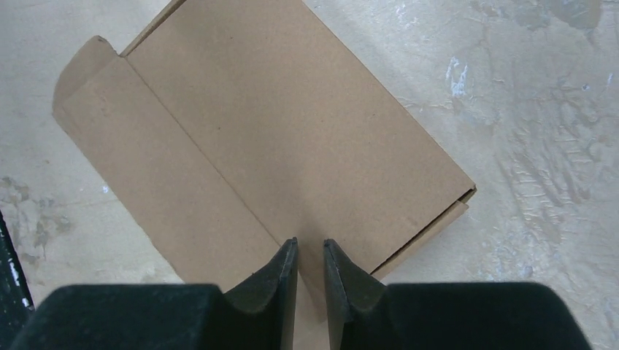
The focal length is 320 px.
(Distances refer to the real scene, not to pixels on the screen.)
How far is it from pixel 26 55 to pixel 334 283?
31.2cm

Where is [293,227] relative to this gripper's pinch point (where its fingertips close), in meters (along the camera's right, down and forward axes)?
(-0.009, -0.003, 0.006)

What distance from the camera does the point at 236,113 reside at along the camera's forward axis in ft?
0.519

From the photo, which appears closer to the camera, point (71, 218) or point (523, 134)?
point (523, 134)

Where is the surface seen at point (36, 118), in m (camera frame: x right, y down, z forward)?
(-0.221, -0.048, 0.248)

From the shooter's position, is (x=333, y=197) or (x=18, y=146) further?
(x=18, y=146)

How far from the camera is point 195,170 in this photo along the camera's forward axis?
160 mm

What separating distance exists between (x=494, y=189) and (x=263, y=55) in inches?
6.14

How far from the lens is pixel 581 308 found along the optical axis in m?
0.185

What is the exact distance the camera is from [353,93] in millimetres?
151

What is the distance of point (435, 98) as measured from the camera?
19.9cm

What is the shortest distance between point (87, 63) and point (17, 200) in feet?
0.531

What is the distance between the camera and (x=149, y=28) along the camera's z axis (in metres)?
0.165

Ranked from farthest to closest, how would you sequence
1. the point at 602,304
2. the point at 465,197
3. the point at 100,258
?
the point at 100,258
the point at 602,304
the point at 465,197

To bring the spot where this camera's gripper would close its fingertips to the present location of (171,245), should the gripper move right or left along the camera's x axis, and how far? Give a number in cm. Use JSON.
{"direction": "left", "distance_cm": 7.1}

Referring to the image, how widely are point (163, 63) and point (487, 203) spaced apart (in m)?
0.202

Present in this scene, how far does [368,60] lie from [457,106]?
0.209 feet

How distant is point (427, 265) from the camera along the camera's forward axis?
20.0 cm

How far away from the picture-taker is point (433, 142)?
14.7cm

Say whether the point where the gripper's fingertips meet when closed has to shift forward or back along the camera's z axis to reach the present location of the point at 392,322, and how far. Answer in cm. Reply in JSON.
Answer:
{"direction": "back", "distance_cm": 11.4}

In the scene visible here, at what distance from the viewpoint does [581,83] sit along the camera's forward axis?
185 millimetres

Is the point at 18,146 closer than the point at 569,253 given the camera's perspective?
No

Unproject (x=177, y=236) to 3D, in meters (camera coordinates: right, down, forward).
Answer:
(-0.070, 0.029, 0.161)

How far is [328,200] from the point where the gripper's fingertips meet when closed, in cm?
1.8

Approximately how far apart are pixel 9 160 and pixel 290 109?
25.4cm

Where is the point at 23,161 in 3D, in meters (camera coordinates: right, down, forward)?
(-0.233, -0.014, 0.250)

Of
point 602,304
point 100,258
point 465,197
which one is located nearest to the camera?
point 465,197
